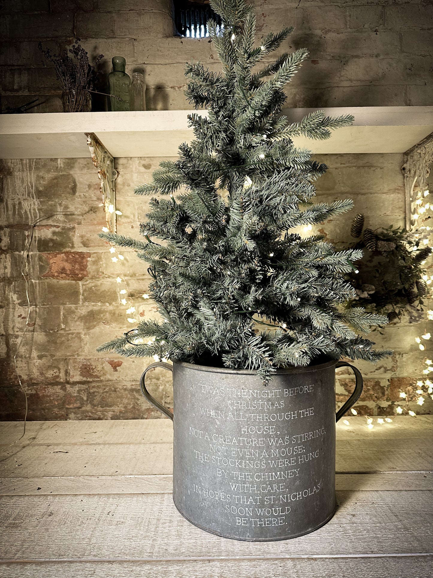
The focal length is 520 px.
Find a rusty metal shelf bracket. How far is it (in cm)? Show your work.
Position in the image: (104, 177)
Endpoints: (92, 132), (115, 232)
Size in pixels = √((115 − 92)² + (232 − 132)²) = 103 px
Actual size ≈ 24.8 cm
Distance from the camera = focal length × actual size ÷ size in pixels = 520 × 24.8 ÷ 103 = 125.2 cm
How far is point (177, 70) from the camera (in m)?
1.294
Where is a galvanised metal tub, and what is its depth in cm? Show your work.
Position in the image: (254, 449)
Endpoints: (152, 364), (332, 513)
Size in pixels = √((332 − 152)² + (513 − 364)²) = 234 px
Actual size ≈ 36.7 cm
Distance from the camera = focal length × actual size ÷ size in pixels = 520 × 36.7 ÷ 234 = 81.6 cm
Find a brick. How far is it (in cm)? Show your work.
Position in the image: (173, 51)
Endpoints: (135, 51), (212, 51)
Size in pixels = 212 − 135 = 77 px
Actual size ≈ 19.0 cm
Distance from the camera = focal length × actual size ÷ size in pixels = 520 × 19.0 ÷ 77 = 128.3 cm
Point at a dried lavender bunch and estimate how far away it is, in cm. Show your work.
Position in the image: (72, 67)
Endpoints: (39, 42), (94, 82)
Size in pixels = √((94 − 39)² + (82 − 42)²) = 68 px
Actual size ≈ 15.8 cm
Distance from the camera = focal length × actual size ÷ size in pixels = 520 × 15.8 ÷ 68 = 120.8 cm
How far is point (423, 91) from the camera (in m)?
1.294
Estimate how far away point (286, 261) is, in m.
0.864
